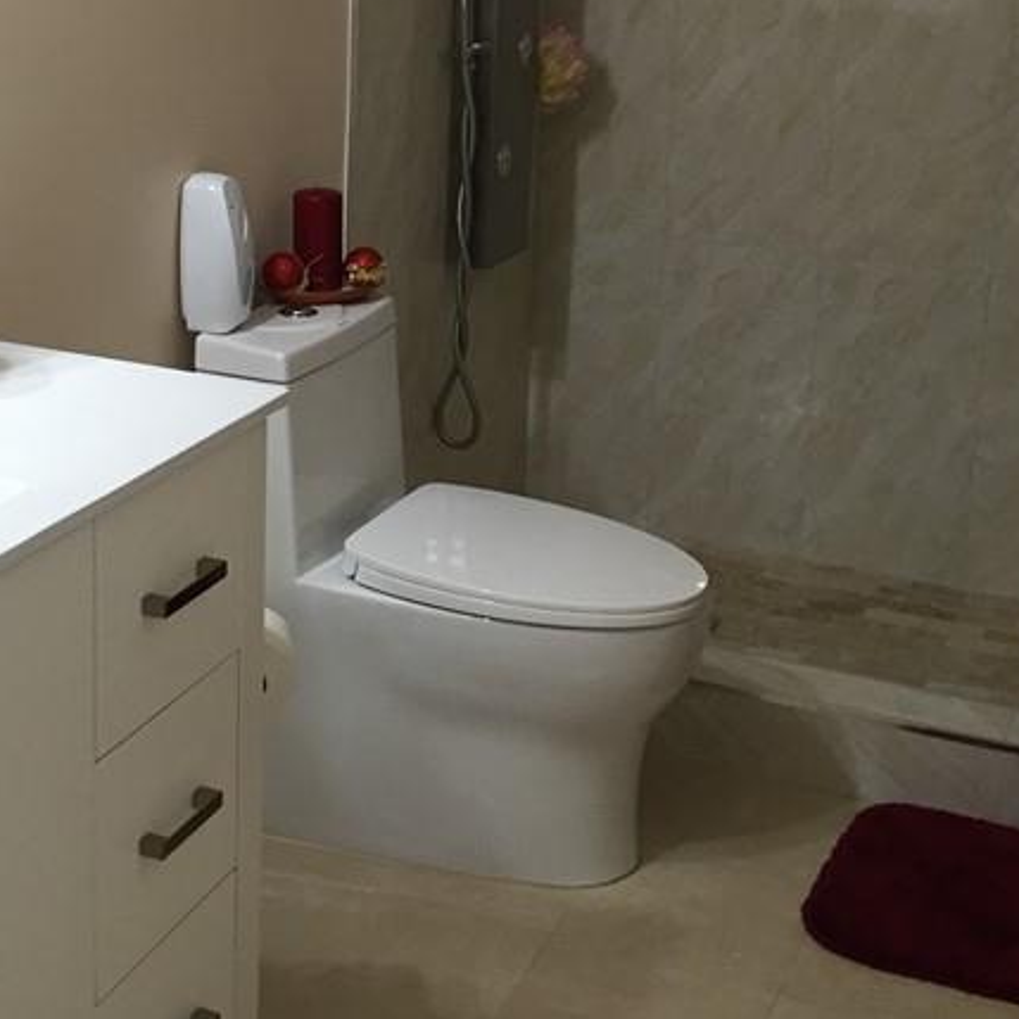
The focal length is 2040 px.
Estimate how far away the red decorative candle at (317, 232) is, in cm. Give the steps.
Edge pixels: (317, 186), (317, 291)
Physical size ≈ 15.4 cm
Apparent size = 291 - 186 = 105 px
Depth = focal length · physical size / apparent size = 2040 · 15.4 / 105 = 299.2 cm
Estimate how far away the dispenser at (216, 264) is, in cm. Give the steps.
Edge pixels: (215, 173), (218, 335)
Physical size ≈ 21.5 cm
Apparent size = √((218 - 215)² + (335 - 173)²) = 162 px
Depth = focal length · physical size / apparent size = 2040 · 21.5 / 162 = 270.7 cm
